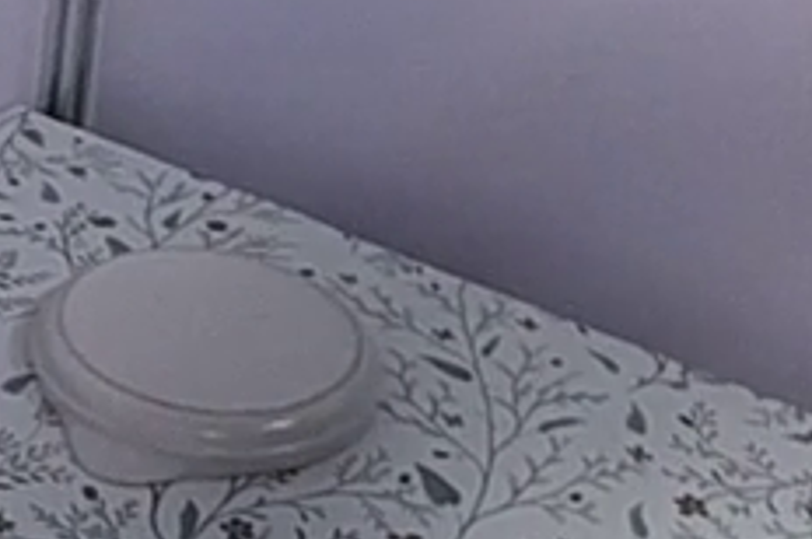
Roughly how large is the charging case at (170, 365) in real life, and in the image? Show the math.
Actual span: about 17.2 cm
Endpoints: (38, 378), (373, 347)
Span in the image = sqrt((373 - 38)^2 + (378 - 347)^2) = 336 px
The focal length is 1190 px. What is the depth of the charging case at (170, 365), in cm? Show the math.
Depth = focal length * actual span / span in the image = 1190 * 17.2 / 336 = 60.9 cm
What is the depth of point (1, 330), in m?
0.591
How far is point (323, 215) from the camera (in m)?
0.854
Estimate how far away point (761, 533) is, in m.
0.600
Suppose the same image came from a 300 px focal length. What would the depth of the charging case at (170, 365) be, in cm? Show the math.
Depth = focal length * actual span / span in the image = 300 * 17.2 / 336 = 15.4 cm
